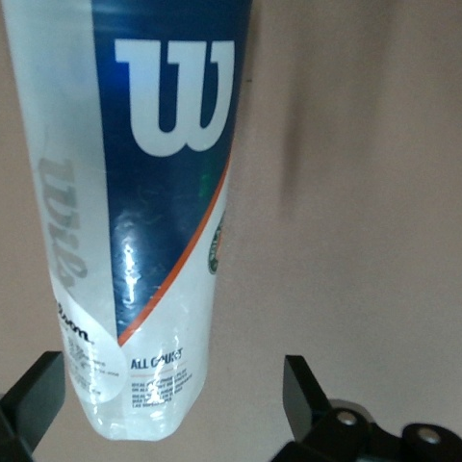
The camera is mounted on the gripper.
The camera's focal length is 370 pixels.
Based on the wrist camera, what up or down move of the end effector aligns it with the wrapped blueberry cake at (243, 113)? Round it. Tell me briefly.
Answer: I can't find the wrapped blueberry cake in this picture.
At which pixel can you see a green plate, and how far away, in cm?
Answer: I can't spot any green plate.
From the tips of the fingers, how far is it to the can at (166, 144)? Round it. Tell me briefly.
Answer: Approximately 11 centimeters.
